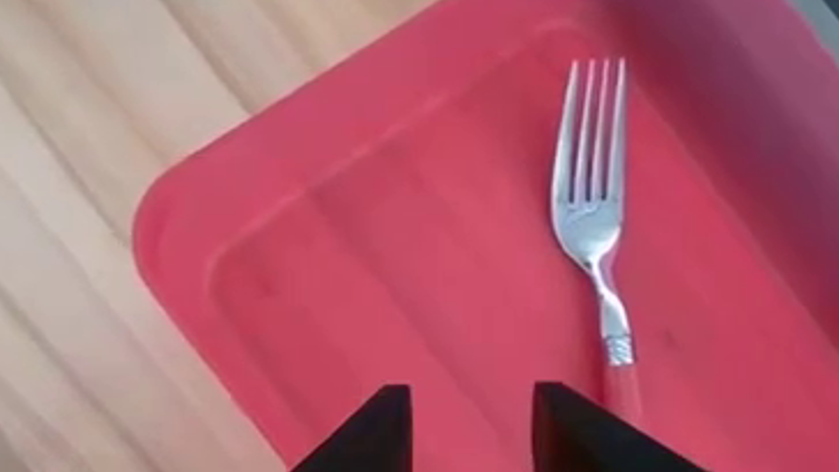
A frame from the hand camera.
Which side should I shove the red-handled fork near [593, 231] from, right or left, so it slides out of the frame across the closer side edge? Left.
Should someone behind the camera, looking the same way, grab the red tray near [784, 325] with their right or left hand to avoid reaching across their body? Right.
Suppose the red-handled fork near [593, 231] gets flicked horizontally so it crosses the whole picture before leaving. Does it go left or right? Left.
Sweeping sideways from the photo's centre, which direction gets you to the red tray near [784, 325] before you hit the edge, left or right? Right.
